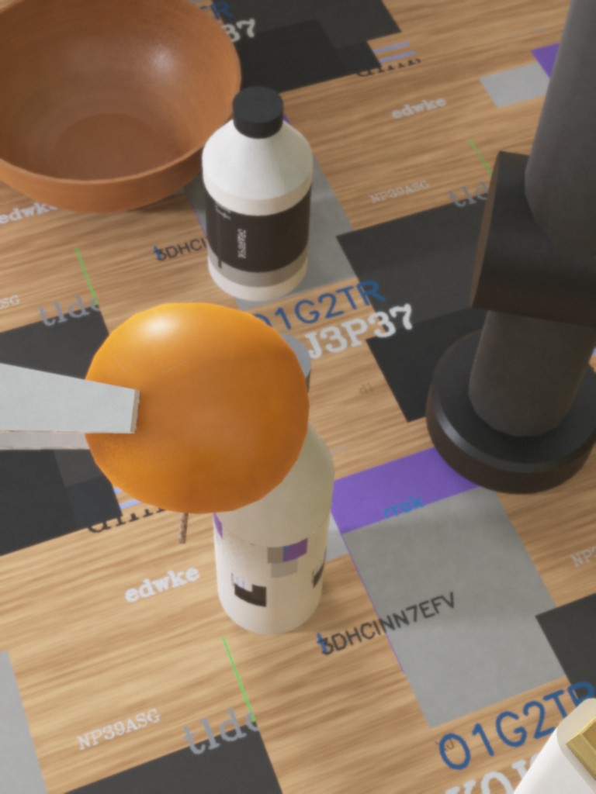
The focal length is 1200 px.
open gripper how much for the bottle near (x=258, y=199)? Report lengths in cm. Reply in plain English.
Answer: I'd put it at 6.6 cm.
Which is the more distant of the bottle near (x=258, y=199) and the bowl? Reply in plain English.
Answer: That would be the bowl.
